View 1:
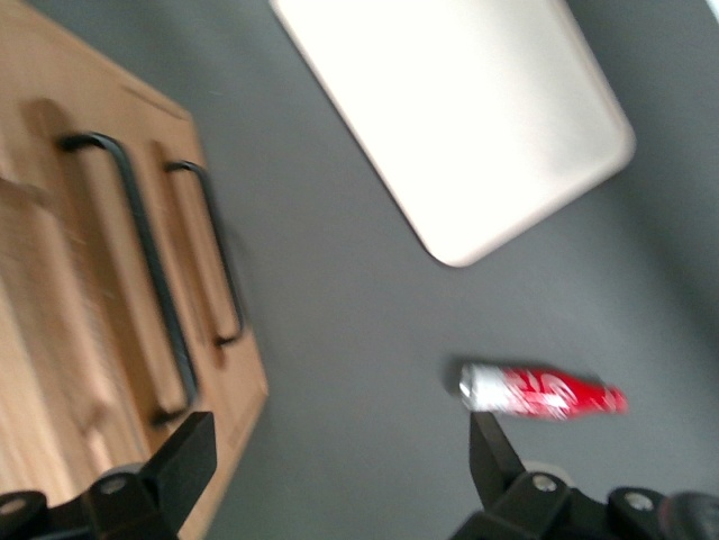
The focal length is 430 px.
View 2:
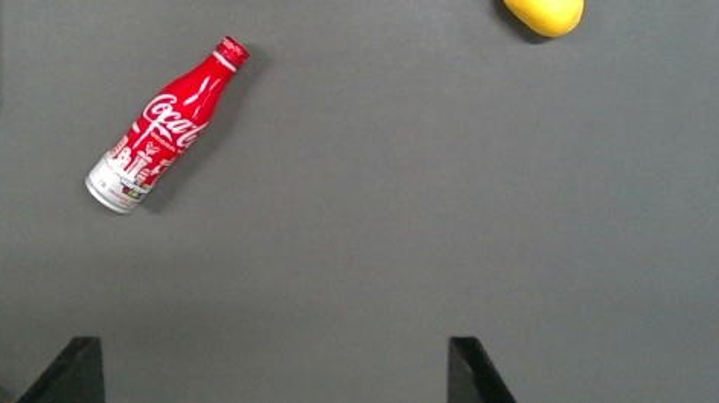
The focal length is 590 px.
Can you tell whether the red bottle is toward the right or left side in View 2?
Left.
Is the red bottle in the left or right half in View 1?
Right.
